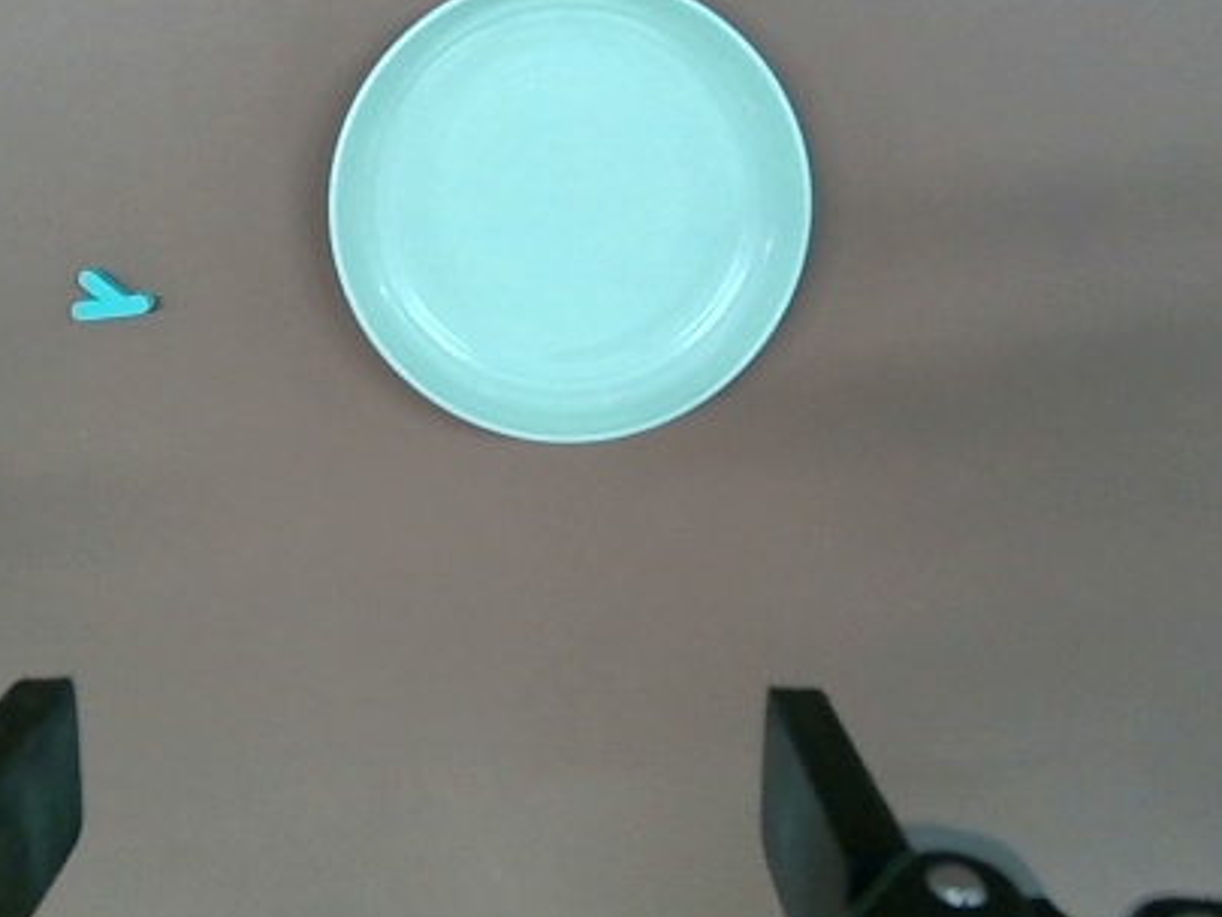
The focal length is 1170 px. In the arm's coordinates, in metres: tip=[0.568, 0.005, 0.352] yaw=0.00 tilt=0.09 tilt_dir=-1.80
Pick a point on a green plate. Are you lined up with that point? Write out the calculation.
Green plate: pixel (571, 200)
Going straight down, the gripper lands at: (491, 262)
Gap right in the image ≈ 0.034 m
Gap up in the image ≈ 0.027 m
Image right, in the arm's axes = (cos(yaw), sin(yaw)) = (cos(0.00), sin(0.00)) = (1.000, 0.000)
Image up, in the arm's axes = (-sin(yaw), cos(yaw)) = (0.000, 1.000)
Move = gap right * image right + gap up * image up = 0.034 * (1.000, 0.000) + 0.027 * (0.000, 1.000) = (0.034, 0.027) m
Goal = tip + move = (0.568, 0.005) + (0.034, 0.027) = (0.602, 0.032) m
Distance to move = sqrt(0.034^2 + 0.027^2) = 0.043 m
Lined up (within 0.02 m)? 0.043 >= 0.02, so no
